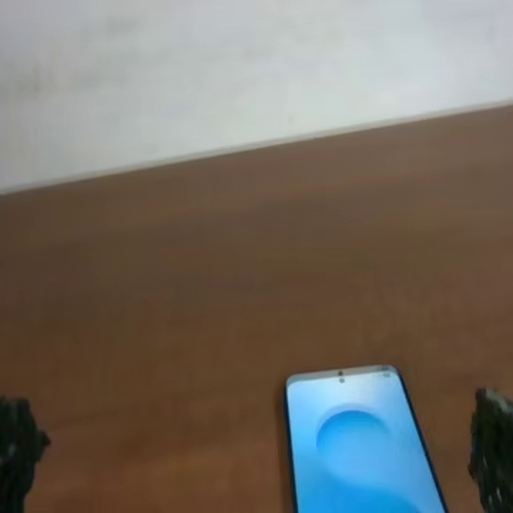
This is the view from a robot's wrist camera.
How far does the hand have to reach forward to get level with the phone, in centimetres? Digits only.
10.3

Report the phone's offset above or below the gripper's aim line in the end effector's frame. In centimetres, please. Digits only. Count down as positive.
14.1

Where is the phone left-right relative to the gripper fingers, and how far, in centimetres? Digits only. Count right as positive.
5.8

